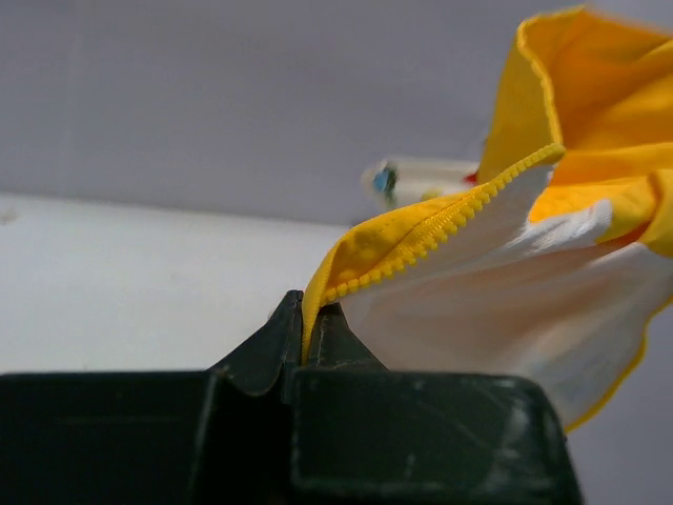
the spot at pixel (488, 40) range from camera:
787 mm
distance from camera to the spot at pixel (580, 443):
780 mm
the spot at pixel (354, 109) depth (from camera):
795 mm
